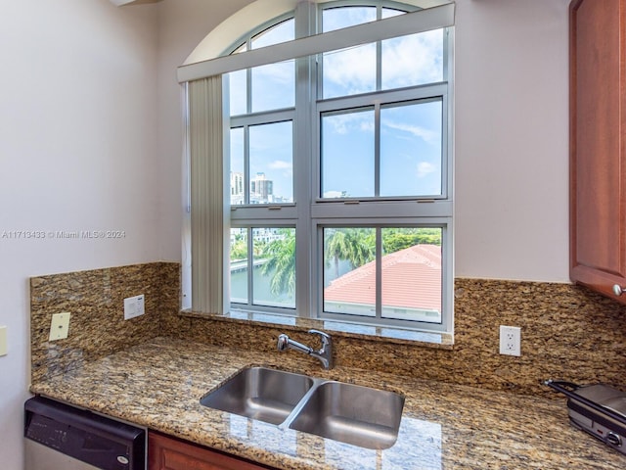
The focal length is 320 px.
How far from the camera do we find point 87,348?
1453 millimetres

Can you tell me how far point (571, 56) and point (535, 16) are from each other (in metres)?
0.21

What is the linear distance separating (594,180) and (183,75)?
191 centimetres

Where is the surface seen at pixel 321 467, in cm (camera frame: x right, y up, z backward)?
(2, -60, -82)

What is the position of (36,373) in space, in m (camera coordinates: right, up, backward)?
(-1.11, -0.56, -1.28)

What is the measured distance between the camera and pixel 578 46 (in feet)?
3.49

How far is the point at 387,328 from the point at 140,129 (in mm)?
1676

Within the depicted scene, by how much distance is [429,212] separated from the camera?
4.91ft

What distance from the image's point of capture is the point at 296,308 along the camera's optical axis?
5.77ft

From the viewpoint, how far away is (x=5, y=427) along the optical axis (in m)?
1.21

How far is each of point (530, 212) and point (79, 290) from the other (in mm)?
1906

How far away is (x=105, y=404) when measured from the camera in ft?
3.66

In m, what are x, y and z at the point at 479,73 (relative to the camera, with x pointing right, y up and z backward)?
(0.65, 0.63, -1.25)

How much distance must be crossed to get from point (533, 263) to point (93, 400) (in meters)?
1.68

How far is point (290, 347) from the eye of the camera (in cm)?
140

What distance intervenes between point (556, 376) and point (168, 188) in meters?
2.00

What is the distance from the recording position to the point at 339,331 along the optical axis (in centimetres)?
146

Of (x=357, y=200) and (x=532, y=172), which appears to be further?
(x=357, y=200)

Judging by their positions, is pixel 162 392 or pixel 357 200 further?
pixel 357 200

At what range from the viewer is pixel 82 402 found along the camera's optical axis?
1.14 meters

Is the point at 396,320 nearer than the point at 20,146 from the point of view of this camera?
No
